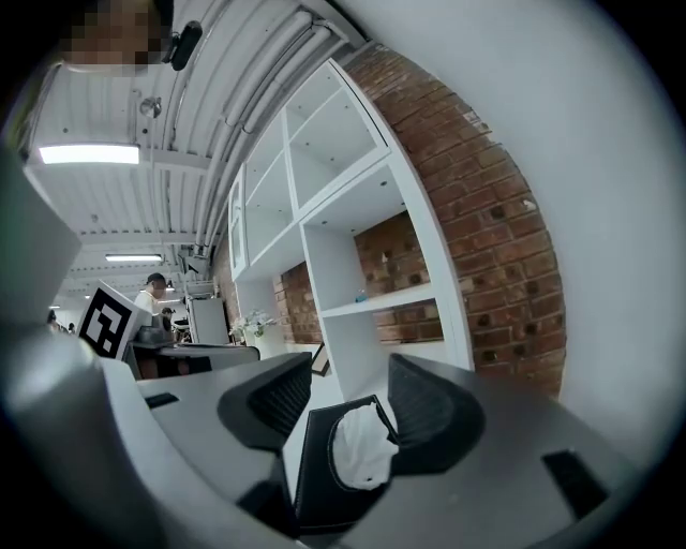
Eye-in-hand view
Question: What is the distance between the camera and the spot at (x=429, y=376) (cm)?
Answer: About 6.4 cm.

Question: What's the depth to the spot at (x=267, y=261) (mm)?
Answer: About 645 mm.

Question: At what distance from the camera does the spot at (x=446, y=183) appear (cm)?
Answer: About 42.4 cm.

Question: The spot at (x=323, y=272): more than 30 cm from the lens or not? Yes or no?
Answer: Yes.

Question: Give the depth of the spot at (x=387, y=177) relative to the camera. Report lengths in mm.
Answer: About 289 mm.

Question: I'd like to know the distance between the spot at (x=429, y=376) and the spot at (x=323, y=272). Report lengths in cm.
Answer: About 36.6 cm.

